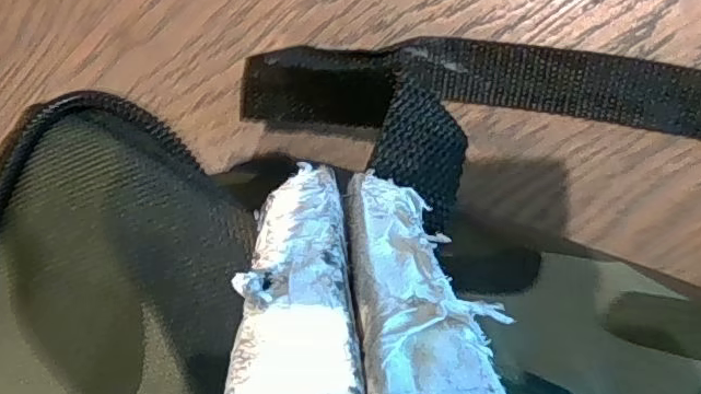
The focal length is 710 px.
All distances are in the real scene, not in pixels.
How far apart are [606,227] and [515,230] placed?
36 millimetres

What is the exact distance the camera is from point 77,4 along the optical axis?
1.087 feet

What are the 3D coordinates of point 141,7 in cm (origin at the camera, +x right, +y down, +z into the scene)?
(-9.7, -8.7, 32.5)

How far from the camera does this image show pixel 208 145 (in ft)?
1.081

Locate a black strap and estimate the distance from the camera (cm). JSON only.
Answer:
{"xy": [617, 100], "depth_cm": 28.9}

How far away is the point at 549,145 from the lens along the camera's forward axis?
29.8 centimetres

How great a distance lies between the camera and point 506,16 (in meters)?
0.294

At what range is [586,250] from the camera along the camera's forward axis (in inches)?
11.91

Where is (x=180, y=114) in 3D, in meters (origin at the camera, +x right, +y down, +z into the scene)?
(-0.080, -0.038, 0.329)

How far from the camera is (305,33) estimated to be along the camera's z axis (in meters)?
0.312

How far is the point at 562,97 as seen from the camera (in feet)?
0.961

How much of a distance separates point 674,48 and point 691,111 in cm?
2.5

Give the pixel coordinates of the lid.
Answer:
[71, 368]

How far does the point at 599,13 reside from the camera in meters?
0.287
